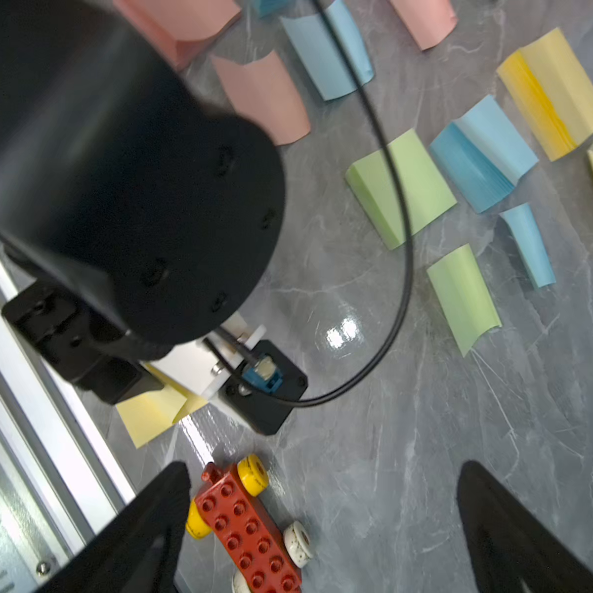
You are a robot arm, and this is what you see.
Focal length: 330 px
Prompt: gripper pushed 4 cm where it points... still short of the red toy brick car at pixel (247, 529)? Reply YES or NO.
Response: YES

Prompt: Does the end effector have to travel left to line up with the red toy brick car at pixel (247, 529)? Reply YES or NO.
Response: YES

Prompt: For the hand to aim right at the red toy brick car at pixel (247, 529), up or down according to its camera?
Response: down

